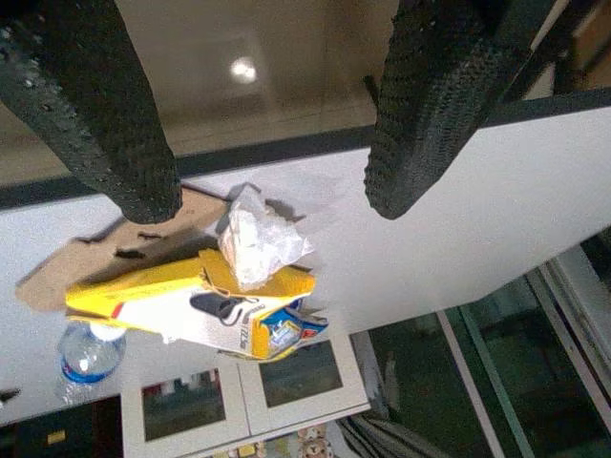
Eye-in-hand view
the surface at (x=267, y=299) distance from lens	39 cm
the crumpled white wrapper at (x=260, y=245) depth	25 cm
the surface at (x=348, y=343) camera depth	123 cm
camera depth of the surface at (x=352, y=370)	119 cm
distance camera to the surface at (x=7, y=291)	27 cm
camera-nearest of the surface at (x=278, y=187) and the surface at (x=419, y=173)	The surface at (x=419, y=173)
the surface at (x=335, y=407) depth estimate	115 cm
